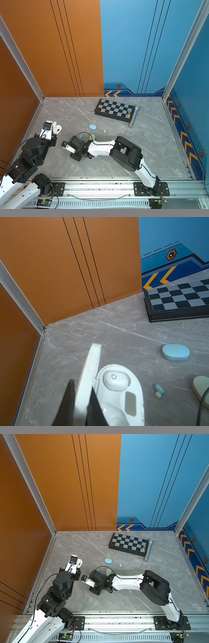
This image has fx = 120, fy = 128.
For the seated earbud at (115, 379) versus the case lid at (90, 365), closer to the camera is the case lid.
Of the open white charging case at (138, 389) and the spot at (160, 389), the lower depth value goes to the open white charging case at (138, 389).
The distance separating the case lid at (90, 365) and the light blue earbud at (159, 389) is roughly 0.300 meters.
The range from the camera to the light blue earbud at (159, 389) is 0.320 meters.
By my estimate, the spot at (16, 293) is 0.508 meters from the camera.
Along the camera's viewing axis, the spot at (31, 400) is 0.359 meters out.
